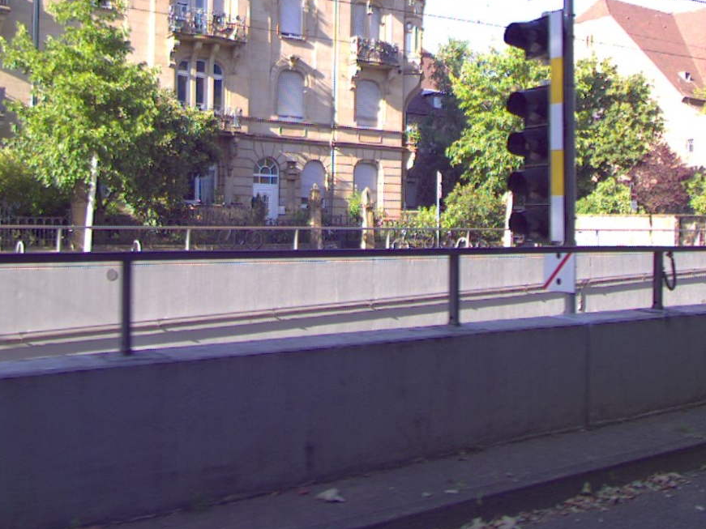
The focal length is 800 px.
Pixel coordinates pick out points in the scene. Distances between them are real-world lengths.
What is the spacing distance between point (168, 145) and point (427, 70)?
38.6 m

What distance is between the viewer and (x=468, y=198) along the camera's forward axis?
36.3 metres

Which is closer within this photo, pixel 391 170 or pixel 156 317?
pixel 156 317

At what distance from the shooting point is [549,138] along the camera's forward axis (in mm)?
5466

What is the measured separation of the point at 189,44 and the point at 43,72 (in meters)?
13.3

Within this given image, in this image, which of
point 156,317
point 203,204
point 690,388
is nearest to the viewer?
point 690,388

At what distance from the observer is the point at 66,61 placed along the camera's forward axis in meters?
19.8

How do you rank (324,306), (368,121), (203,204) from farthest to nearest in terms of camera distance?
(368,121), (203,204), (324,306)

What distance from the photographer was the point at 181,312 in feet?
39.6

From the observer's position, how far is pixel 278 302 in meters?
13.1

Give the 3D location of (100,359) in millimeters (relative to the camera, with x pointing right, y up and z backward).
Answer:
(-3658, -1306, -11404)

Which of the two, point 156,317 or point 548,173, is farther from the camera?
point 156,317

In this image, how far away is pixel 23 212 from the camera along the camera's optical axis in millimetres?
27905

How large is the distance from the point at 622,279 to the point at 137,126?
12.3 m

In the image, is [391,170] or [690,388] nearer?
[690,388]

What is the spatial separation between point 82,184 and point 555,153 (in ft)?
71.4

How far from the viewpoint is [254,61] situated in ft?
112

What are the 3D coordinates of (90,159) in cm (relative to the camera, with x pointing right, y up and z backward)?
(-700, 269, -2069)

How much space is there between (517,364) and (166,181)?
22.0 m

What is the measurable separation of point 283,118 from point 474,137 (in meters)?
9.35

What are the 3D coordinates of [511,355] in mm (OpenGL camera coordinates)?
(970, -534, -5074)

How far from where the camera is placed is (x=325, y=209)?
3682 cm

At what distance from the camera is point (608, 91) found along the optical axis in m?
53.0
